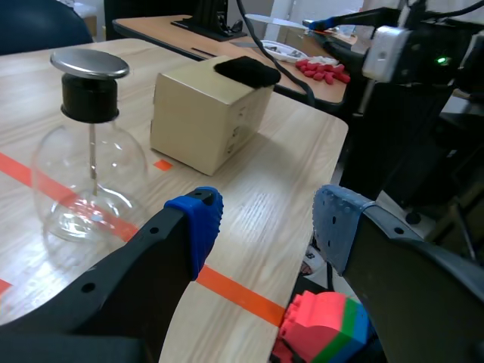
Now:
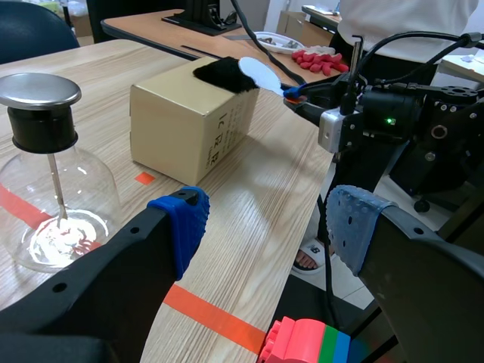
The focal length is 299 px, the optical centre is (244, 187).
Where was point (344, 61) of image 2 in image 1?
[346, 72]
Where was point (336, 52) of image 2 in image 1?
[339, 63]
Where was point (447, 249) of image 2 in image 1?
on the gripper
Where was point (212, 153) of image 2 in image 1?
[228, 144]
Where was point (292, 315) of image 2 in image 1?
hidden
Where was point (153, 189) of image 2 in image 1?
[172, 175]
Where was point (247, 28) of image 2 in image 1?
[254, 36]
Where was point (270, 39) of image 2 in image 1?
[275, 48]
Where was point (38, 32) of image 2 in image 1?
[54, 27]
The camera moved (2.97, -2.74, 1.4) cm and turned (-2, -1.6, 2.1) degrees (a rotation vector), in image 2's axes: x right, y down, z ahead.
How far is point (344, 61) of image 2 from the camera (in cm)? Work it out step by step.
In image 1: (346, 72)
Lens distortion: small
With the camera's turn undone = (346, 72) rotated by (2, 1.6, -2.1) degrees = (352, 55)
Disparity in x = 352 - 344 = 8 px, too small to triangulate
Estimated depth ≈ 95.3 cm
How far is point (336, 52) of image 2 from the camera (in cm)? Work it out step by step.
In image 1: (339, 63)
Lens distortion: small
With the camera's turn undone = (339, 63) rotated by (2, 1.6, -2.1) degrees = (345, 46)
Disparity in x = 345 - 336 = 9 px, too small to triangulate
Estimated depth ≈ 96.4 cm
